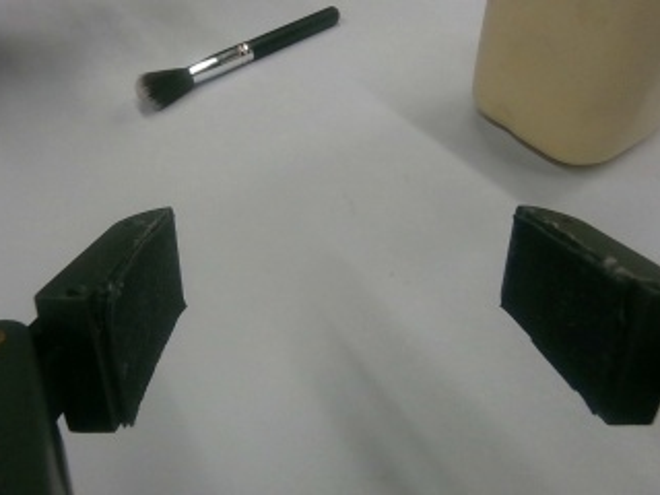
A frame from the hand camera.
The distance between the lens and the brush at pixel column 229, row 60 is 11.8 in.
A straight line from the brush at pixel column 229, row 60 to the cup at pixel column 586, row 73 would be 8.4 in long.
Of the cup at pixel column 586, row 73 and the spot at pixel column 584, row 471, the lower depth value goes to the spot at pixel column 584, row 471.
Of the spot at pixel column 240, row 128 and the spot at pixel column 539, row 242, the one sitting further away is the spot at pixel column 240, row 128.
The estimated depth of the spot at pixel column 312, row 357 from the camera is 6.9 in.
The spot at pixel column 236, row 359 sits 7.0 in from the camera.
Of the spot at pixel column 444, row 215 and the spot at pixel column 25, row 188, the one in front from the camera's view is the spot at pixel column 444, row 215.
